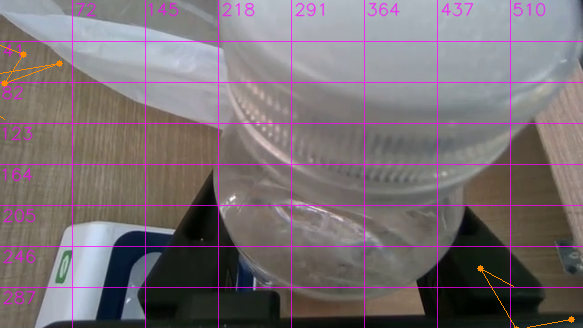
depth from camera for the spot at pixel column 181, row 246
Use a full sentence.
The photo places the spot at pixel column 181, row 246 at a depth of 7.8 cm.
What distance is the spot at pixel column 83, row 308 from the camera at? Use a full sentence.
The distance from the camera to the spot at pixel column 83, row 308 is 13.9 cm.
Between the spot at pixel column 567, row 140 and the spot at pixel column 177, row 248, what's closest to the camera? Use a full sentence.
Of the spot at pixel column 177, row 248 and the spot at pixel column 567, row 140, the one nearer the lens is the spot at pixel column 177, row 248.
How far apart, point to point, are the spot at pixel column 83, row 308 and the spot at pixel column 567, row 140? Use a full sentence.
distance from the spot at pixel column 83, row 308 to the spot at pixel column 567, row 140 is roughly 25.0 cm
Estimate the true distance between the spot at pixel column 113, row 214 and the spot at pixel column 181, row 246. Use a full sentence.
The vector from the spot at pixel column 113, row 214 to the spot at pixel column 181, row 246 has a length of 15.6 cm.
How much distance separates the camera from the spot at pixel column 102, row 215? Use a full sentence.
Seen from the camera, the spot at pixel column 102, row 215 lies at a depth of 19.8 cm.
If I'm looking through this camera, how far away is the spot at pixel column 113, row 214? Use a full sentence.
The range from the camera to the spot at pixel column 113, row 214 is 20.3 cm.
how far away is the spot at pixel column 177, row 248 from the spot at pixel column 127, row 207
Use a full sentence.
The spot at pixel column 177, row 248 lies at a distance from the spot at pixel column 127, row 207 of about 15.8 cm.
